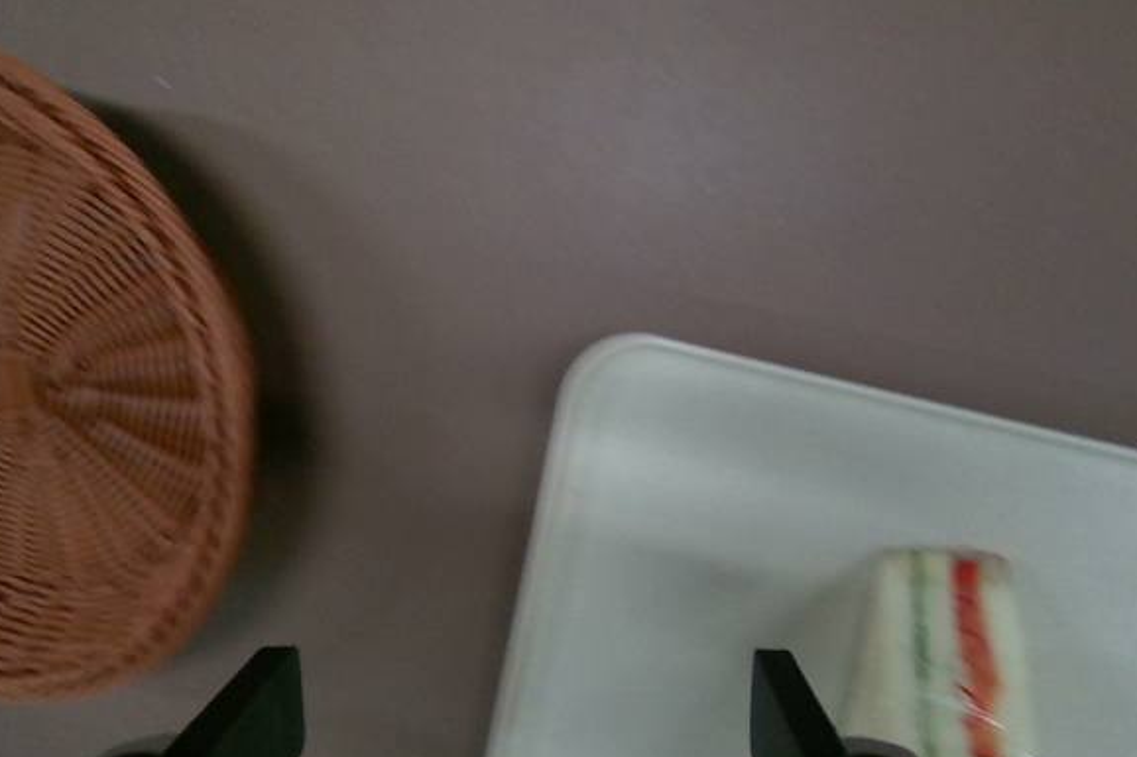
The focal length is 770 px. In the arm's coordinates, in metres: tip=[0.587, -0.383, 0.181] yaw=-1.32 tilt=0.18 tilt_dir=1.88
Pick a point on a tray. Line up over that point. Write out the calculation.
Tray: at (701, 520)
Spot straight below the gripper: (632, 462)
Offset right in the picture: about 0.030 m
Offset up in the picture: about -0.025 m
Picture right, in the arm's axes = (cos(yaw), sin(yaw)) = (cos(-1.32), sin(-1.32)) = (0.248, -0.969)
Picture up, in the arm's axes = (-sin(yaw), cos(yaw)) = (0.969, 0.248)
Move = offset right * picture right + offset up * picture up = 0.030 * (0.248, -0.969) + (-0.025) * (0.969, 0.248) = (-0.017, -0.035) m
Target = tip + move = (0.587, -0.383) + (-0.017, -0.035) = (0.570, -0.418) m
Length of the move = sqrt((-0.017)^2 + (-0.035)^2) = 0.039 m
Lined up before moving (within 0.02 m)? 0.039 >= 0.02, so no
